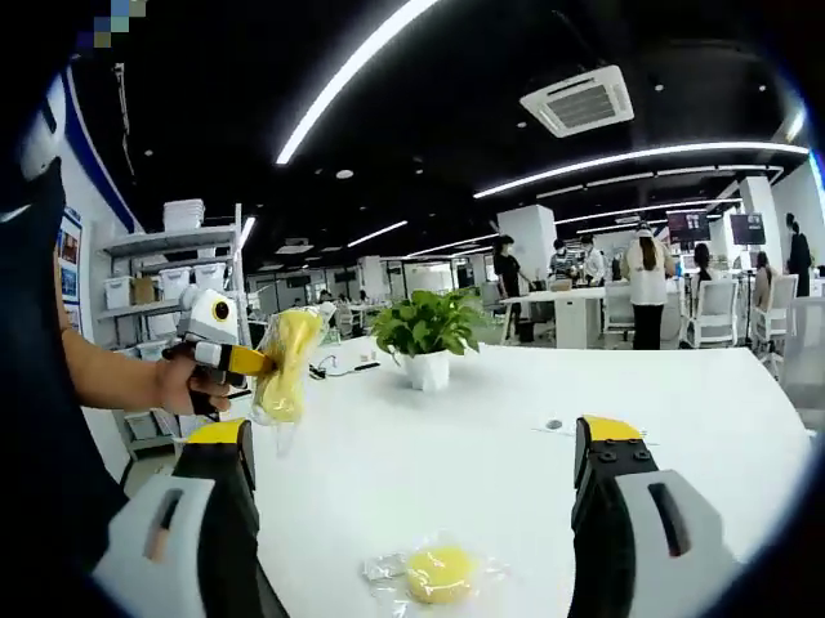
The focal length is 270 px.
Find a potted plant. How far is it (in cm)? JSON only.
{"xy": [426, 327], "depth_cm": 80.8}
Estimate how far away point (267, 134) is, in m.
2.088
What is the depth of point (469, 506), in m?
0.326
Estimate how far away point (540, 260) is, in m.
4.920
